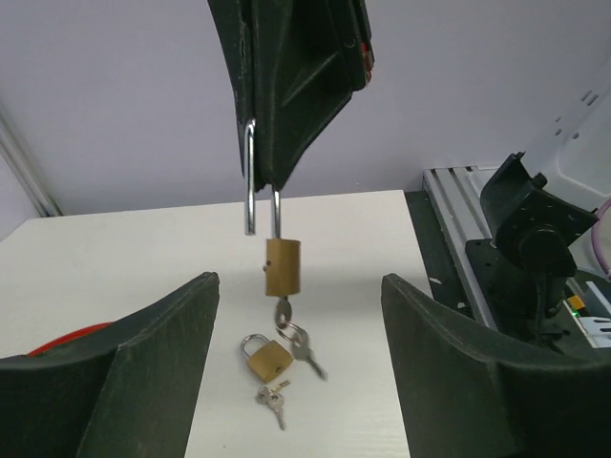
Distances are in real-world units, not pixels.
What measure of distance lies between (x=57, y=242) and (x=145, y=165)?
19.6cm

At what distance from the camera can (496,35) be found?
0.529 m

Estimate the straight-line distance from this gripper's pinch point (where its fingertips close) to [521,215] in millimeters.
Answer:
236

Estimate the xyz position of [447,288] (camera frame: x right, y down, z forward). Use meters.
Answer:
(0.168, 0.066, 0.447)

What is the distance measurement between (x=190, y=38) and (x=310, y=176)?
0.291 m

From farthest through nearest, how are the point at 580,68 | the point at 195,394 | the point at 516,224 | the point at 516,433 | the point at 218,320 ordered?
1. the point at 580,68
2. the point at 218,320
3. the point at 516,224
4. the point at 195,394
5. the point at 516,433

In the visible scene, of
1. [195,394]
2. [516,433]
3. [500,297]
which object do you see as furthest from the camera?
[500,297]

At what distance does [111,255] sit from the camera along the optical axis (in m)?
0.566

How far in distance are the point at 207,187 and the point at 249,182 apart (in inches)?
22.45

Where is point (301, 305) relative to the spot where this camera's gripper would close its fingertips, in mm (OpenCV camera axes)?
(-4, 64, 282)

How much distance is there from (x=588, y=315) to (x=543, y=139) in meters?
0.204

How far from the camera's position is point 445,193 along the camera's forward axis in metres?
0.587

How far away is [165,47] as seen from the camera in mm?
565

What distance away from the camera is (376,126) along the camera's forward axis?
618 millimetres

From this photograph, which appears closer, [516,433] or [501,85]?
[516,433]

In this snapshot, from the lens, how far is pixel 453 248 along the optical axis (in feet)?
1.585

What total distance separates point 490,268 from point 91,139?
0.673 metres

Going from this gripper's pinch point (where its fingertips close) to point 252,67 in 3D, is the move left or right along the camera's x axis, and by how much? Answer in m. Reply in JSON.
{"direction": "left", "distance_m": 0.020}

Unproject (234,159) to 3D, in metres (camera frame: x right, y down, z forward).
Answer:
(-0.131, -0.133, 0.665)

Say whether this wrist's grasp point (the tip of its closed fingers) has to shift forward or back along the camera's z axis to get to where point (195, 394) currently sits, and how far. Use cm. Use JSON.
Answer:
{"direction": "back", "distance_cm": 2.7}

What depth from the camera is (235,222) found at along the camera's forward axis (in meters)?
0.595

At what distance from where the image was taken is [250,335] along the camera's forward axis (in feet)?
1.314

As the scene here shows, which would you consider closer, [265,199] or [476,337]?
[476,337]

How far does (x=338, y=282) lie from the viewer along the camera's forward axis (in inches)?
17.88

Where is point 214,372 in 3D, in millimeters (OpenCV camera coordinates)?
(-94, 139, 372)

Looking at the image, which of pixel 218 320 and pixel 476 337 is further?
pixel 218 320

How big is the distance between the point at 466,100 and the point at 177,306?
60.6 cm
